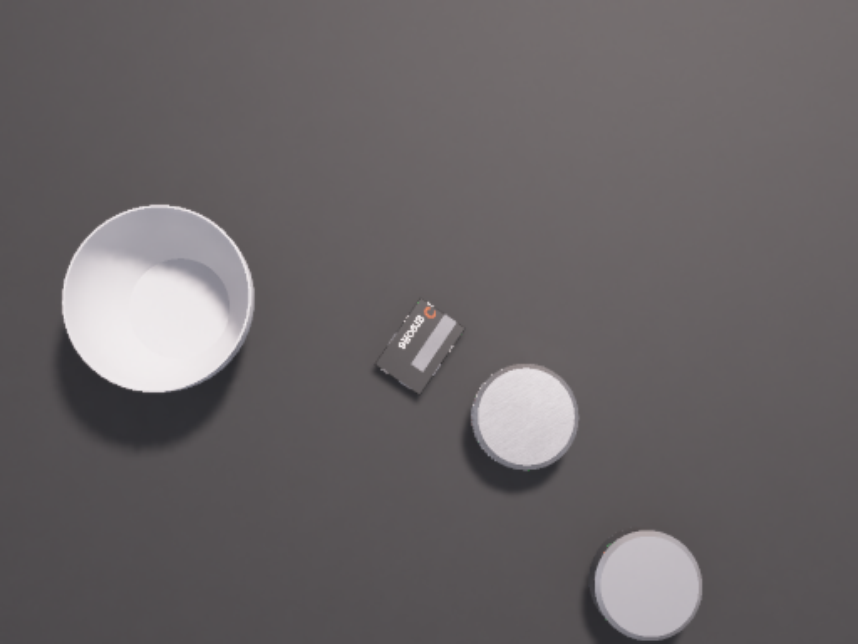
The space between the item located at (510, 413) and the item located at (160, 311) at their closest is 188 millimeters.
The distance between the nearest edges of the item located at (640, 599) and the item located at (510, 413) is 78 millimeters.
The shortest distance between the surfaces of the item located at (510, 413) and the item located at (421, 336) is 38 millimeters.
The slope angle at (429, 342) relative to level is 0 degrees.
